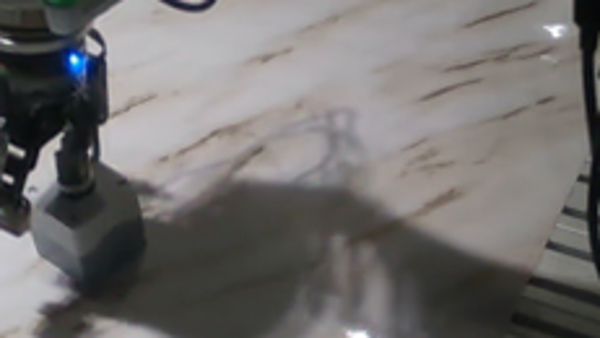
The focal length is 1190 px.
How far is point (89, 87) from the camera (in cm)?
91.8
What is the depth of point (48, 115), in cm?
87.8
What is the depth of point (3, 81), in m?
0.826
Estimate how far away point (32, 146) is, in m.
0.870
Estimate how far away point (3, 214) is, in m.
0.899
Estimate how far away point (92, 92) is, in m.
0.927
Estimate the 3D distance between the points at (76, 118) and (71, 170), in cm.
7.3
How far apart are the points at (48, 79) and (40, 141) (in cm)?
6.2
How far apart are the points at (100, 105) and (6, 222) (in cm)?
11.8
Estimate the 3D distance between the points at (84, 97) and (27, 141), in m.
0.085
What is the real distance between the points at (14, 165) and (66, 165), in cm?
9.2
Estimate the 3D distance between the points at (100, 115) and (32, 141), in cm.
8.7
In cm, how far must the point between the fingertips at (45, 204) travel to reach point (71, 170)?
3.8
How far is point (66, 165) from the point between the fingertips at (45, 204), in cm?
3.9
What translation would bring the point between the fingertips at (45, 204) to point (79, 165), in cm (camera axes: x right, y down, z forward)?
2.5, -3.2, 0.8
